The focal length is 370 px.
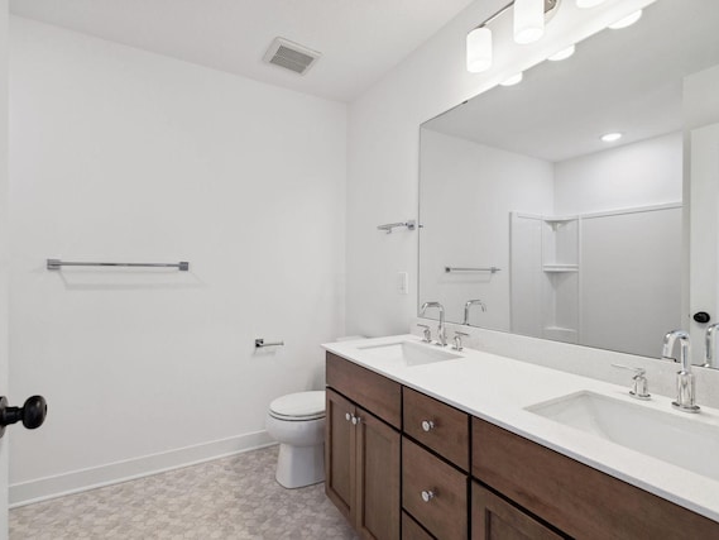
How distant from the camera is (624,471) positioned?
68 cm

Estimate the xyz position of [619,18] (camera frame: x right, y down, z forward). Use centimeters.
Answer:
(86, -83, 121)

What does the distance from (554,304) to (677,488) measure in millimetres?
882

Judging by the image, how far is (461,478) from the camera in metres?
1.02

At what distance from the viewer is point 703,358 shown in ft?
3.37

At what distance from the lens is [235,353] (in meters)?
2.47

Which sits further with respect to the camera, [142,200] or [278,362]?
[278,362]

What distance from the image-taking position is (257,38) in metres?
2.07

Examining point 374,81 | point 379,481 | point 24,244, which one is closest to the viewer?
point 379,481

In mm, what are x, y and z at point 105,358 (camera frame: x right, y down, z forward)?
(-1425, 497, 2114)

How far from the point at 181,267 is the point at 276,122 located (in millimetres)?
1177

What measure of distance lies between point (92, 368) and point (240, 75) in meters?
1.99

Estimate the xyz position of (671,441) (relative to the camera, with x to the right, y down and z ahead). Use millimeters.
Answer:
(782, 430, 915)

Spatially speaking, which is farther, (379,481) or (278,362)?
(278,362)

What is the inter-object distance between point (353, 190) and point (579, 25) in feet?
5.58

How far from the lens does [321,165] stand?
277 cm

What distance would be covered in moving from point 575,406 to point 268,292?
6.46 feet

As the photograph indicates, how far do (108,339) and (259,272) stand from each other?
93 centimetres

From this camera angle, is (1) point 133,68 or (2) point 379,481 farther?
(1) point 133,68

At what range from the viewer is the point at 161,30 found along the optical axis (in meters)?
2.02

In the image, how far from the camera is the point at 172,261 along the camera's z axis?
2.29 meters

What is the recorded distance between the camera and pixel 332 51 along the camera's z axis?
2.17m

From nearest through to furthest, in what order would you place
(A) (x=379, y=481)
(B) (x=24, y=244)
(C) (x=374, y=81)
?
(A) (x=379, y=481)
(B) (x=24, y=244)
(C) (x=374, y=81)
